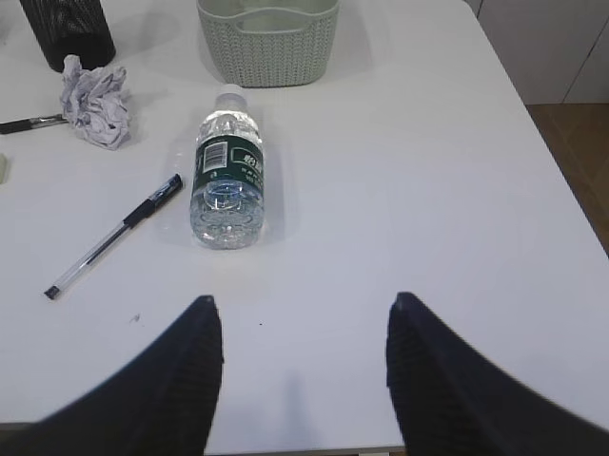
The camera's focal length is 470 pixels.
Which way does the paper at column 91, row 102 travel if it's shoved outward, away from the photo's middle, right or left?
left

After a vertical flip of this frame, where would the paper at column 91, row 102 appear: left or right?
left

